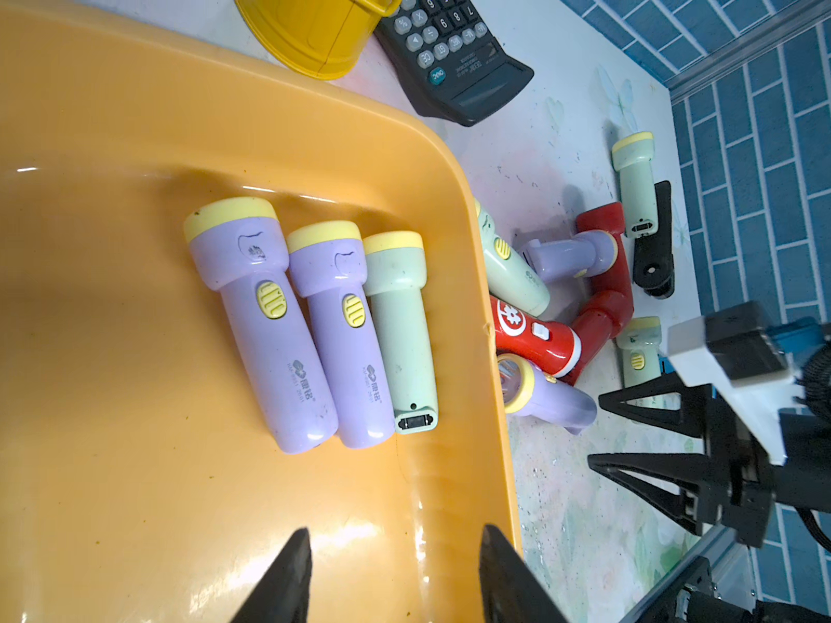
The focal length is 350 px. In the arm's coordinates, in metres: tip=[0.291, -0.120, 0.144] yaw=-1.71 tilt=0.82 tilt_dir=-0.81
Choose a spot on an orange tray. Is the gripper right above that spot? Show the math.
Orange tray: at (107, 491)
Where the gripper would land: (272, 455)
Gap right in the image ≈ -0.075 m
Gap up in the image ≈ -0.008 m
Image right, in the arm's axes = (cos(yaw), sin(yaw)) = (cos(-1.71), sin(-1.71)) = (-0.139, -0.990)
Image up, in the arm's axes = (-sin(yaw), cos(yaw)) = (0.990, -0.139)
Move = gap right · image right + gap up · image up = -0.075 · (-0.139, -0.990) + (-0.008) · (0.990, -0.139) = (0.003, 0.075) m
Target = tip + move = (0.291, -0.120) + (0.003, 0.075) = (0.294, -0.045) m
Length of the move = √(0.003² + 0.075²) = 0.075 m
Lined up (within 0.02 m)? 0.075 ≥ 0.02, so no
